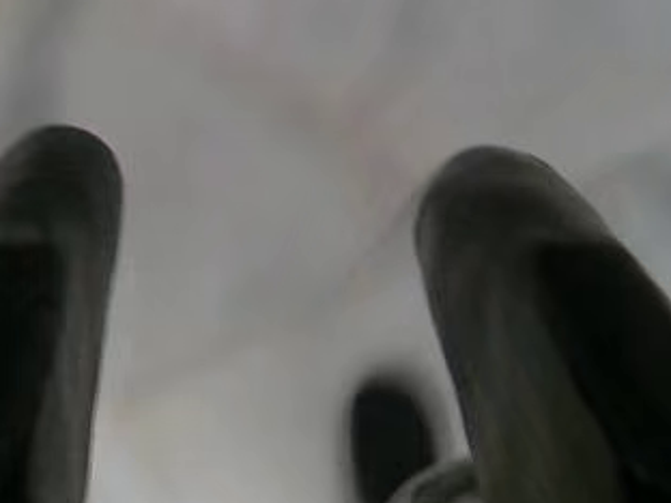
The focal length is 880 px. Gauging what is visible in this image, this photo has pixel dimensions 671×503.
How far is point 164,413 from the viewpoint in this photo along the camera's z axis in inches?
25.12

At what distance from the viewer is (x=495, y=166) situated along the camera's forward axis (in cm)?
10.0

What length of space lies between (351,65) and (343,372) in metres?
0.22

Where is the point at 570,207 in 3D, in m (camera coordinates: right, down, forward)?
(0.022, -0.004, 0.087)

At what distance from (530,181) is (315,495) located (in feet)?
1.93

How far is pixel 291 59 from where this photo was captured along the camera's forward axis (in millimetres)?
633

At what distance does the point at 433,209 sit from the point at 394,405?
565 mm

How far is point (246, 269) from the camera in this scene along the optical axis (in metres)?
0.64

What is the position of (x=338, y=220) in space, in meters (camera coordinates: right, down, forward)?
(0.001, -0.023, 0.643)

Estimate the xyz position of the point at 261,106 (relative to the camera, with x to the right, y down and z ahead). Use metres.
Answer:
(-0.054, -0.105, 0.631)

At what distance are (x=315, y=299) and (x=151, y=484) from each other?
0.18 m

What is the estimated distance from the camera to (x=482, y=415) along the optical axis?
9.2cm

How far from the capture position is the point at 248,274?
0.64 meters

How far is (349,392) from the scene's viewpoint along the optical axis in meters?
0.65

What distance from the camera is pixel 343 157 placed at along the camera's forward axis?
64.0cm

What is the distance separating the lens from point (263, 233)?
0.64 m

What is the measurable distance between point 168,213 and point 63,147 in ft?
1.78

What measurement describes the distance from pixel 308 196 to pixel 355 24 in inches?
5.18
